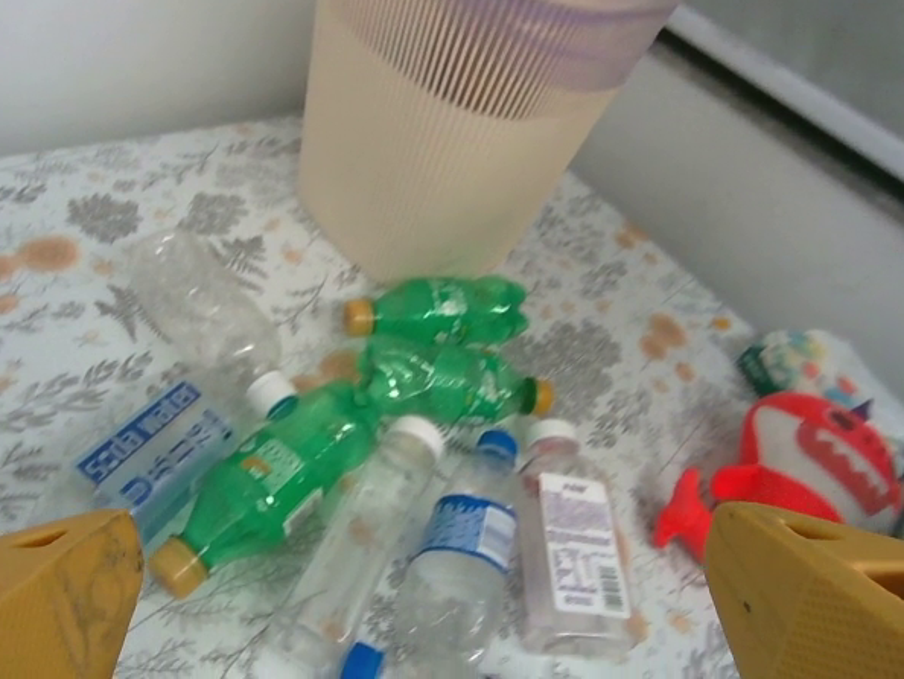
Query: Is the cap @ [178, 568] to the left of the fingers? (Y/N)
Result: Y
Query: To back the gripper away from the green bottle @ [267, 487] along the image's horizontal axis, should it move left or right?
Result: Right
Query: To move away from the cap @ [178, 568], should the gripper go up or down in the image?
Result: Up
